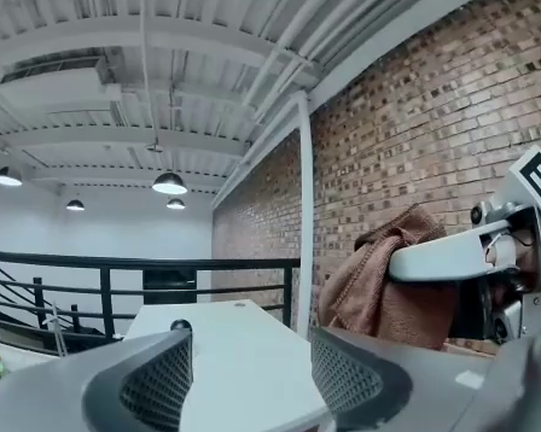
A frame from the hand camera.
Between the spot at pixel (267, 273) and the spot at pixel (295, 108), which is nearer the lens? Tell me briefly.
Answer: Looks like the spot at pixel (295, 108).
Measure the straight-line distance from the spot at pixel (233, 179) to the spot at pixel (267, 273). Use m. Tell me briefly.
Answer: Around 2.39 m.
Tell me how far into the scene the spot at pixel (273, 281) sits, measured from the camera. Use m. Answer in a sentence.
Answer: I'd estimate 2.09 m.
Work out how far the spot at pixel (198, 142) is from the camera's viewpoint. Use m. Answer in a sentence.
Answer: Its depth is about 2.93 m.
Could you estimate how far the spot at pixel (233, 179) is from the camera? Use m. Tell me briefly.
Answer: About 3.92 m from the camera.
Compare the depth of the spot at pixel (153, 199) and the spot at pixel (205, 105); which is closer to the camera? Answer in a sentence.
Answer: The spot at pixel (205, 105) is nearer the lens.
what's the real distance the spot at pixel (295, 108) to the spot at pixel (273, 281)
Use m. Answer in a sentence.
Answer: I'd say 1.96 m.
